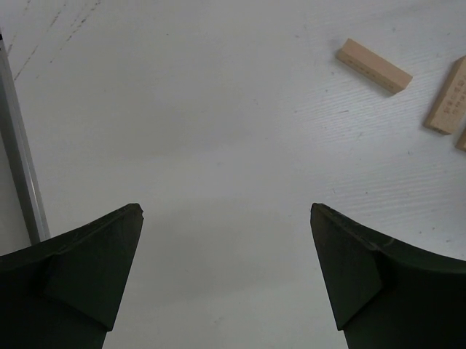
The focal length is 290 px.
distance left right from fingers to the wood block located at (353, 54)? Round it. right 13 cm
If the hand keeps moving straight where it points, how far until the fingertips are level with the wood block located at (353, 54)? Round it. approx. 20 cm
